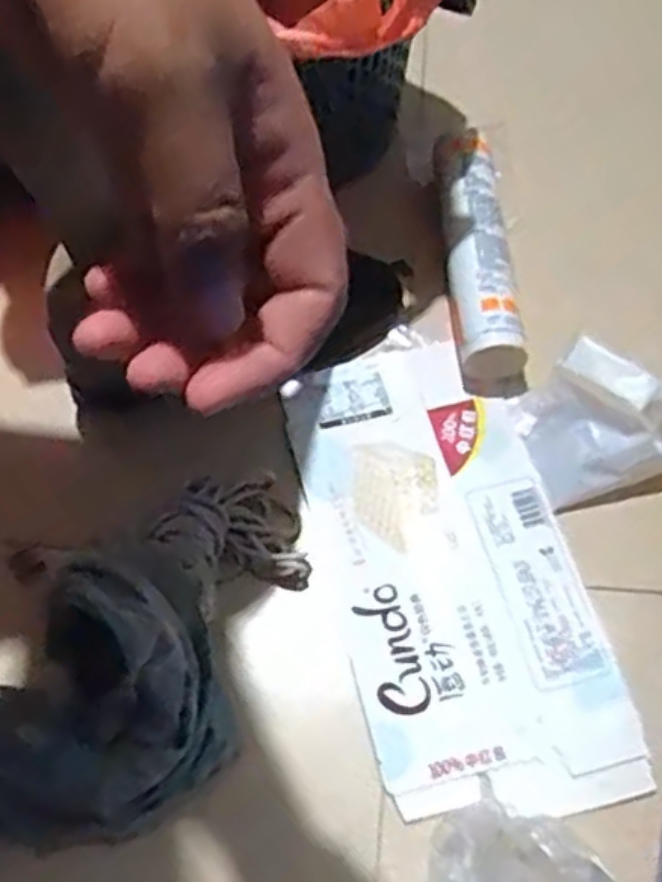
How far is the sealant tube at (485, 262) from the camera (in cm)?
69.1
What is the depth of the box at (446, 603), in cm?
60.7
